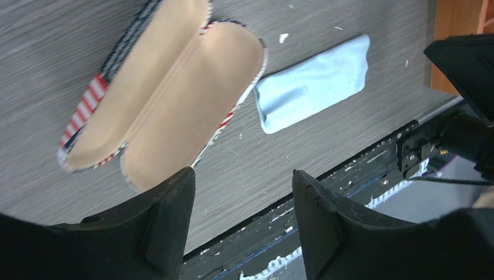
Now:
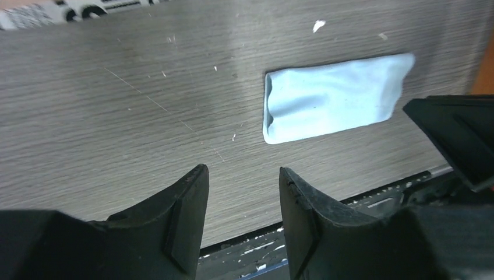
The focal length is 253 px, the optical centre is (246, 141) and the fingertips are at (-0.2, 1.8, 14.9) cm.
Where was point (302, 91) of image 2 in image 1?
[284, 89]
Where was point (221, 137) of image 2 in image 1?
[231, 139]
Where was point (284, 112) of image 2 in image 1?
[273, 108]
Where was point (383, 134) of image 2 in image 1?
[362, 101]
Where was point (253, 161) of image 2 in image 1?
[260, 149]
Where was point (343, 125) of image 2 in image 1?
[326, 104]
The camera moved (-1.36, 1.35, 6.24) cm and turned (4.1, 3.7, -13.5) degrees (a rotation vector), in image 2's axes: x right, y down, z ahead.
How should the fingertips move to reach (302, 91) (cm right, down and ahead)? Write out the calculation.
Same point in image 1: (284, 89)
Lens distortion: small
Corrected for the turn = (284, 89) rotated by (-4.1, -3.7, 13.5) degrees = (276, 116)
Parallax in x = 276 - 302 = -26 px
Pixels from centre = 276 - 246 = 30 px
Depth = (focal length * move right - pixels from centre * move ahead) / parallax = (253 * (-1.36) - 30 * 6.24) / (-26) = (-344.08 - 187.2) / (-26) = -531.28 / (-26) = 20.4 cm
Right of the camera = (x - centre x) * depth / focal length = (302 - 246) * 20.4 / 253 = 4.5 cm
Down from the camera = (y - centre y) * depth / focal length = (91 - 141) * 20.4 / 253 = -4.0 cm
From the fingertips = (right, down, depth) - fingertips = (4.5, -4.0, 20.4) - (-0.2, 1.8, 14.9) = (4.7, -5.8, 5.5) cm
Would the fingertips close on that exact spot? no
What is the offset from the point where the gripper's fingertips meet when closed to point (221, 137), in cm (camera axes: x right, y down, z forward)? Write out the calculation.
Same point in image 1: (231, 139)
Lens distortion: small, but the point shifts too little to triangulate reliably
Depth ≈ 20.1 cm
Right of the camera = (x - centre x) * depth / focal length = (221 - 246) * 20.1 / 253 = -2.0 cm
Down from the camera = (y - centre y) * depth / focal length = (137 - 141) * 20.1 / 253 = -0.3 cm
From the fingertips = (right, down, depth) - fingertips = (-2.0, -0.3, 20.1) - (-0.2, 1.8, 14.9) = (-1.8, -2.1, 5.2) cm
Would the fingertips close on that exact spot? no
